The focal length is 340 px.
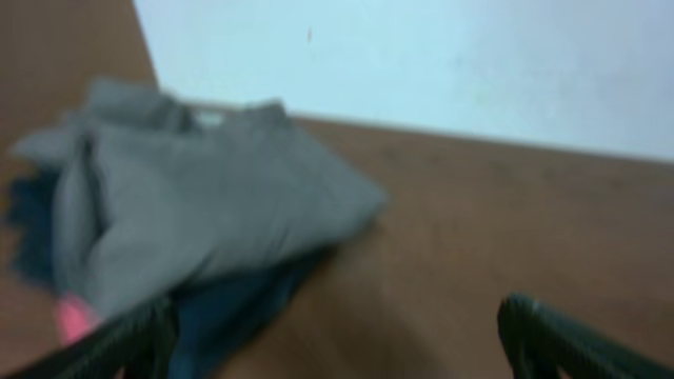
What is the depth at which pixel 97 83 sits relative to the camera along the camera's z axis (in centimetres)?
33.9

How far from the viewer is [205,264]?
0.232 metres

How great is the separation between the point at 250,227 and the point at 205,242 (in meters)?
0.033

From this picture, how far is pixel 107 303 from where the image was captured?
203 millimetres

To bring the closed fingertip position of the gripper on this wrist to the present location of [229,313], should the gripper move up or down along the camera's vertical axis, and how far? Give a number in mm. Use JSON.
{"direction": "down", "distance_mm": 66}

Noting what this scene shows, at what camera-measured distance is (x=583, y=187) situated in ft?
1.830

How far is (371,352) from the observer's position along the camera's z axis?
34.2 centimetres

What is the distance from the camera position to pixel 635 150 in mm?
622

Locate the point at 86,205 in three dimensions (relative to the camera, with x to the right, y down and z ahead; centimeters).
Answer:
(-18.6, 1.2, 24.9)

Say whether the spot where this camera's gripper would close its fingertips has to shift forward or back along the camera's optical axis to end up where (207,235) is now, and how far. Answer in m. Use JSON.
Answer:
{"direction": "forward", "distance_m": 0.136}

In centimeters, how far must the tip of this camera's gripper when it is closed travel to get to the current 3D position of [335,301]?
30.5

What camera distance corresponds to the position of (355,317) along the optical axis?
1.219ft

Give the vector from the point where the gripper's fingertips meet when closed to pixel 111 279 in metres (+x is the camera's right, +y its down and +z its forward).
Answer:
(-0.141, 0.022, 0.115)

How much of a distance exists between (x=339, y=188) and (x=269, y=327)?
0.542 ft

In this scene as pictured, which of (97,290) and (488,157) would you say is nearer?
(97,290)

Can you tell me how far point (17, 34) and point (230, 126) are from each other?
0.465 m

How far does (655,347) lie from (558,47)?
0.443 m

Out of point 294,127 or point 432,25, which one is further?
point 432,25

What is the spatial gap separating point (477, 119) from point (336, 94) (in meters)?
0.276

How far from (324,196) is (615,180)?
54.9cm

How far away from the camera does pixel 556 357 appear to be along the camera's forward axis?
69 millimetres

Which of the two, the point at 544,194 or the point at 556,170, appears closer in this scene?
the point at 544,194

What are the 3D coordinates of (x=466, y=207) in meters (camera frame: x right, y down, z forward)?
(0.190, 0.027, 0.514)

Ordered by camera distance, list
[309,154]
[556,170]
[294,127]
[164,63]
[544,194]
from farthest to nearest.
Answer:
[164,63]
[556,170]
[544,194]
[294,127]
[309,154]

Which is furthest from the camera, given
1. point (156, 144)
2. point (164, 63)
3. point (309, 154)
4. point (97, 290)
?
point (164, 63)

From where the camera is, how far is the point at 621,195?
546mm

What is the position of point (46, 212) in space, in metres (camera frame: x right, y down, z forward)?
(-0.248, 0.019, 0.286)
